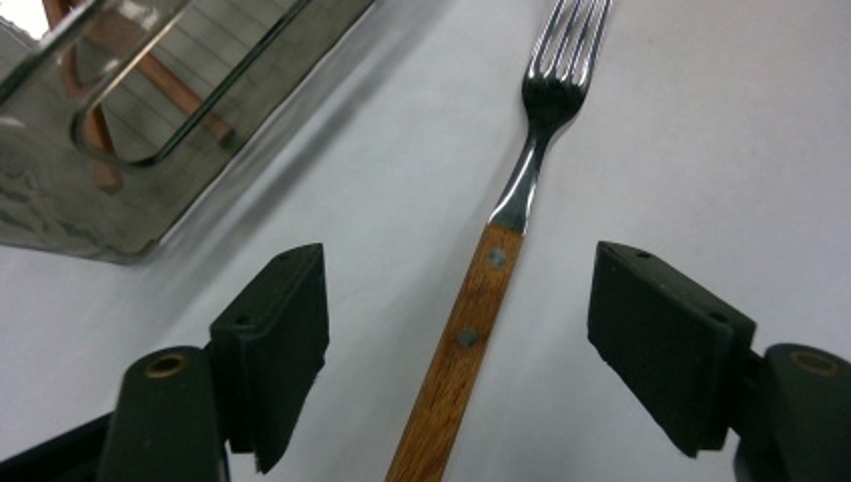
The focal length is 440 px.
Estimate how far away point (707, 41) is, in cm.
16.7
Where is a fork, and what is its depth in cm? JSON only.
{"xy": [556, 75], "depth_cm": 16.4}
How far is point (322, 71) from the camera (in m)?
0.167
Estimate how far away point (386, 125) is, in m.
0.163
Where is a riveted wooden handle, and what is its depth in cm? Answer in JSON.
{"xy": [424, 448], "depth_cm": 13.5}
